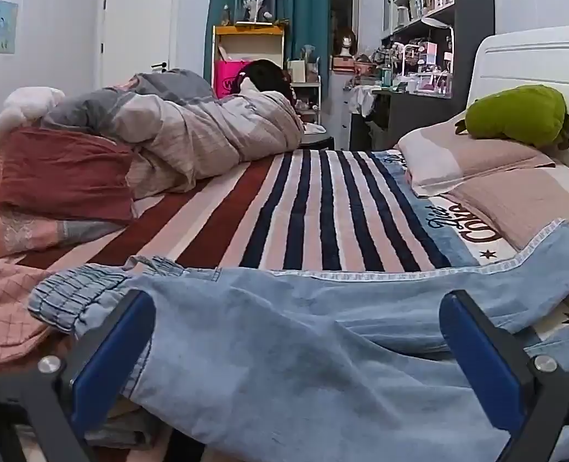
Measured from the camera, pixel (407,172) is 1.077 m away.
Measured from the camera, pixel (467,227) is 0.691 m away.
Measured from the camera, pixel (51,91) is 0.661 m away.
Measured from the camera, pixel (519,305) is 0.388 m away.
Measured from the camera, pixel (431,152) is 1.008 m away.
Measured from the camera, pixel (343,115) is 3.022 m away.
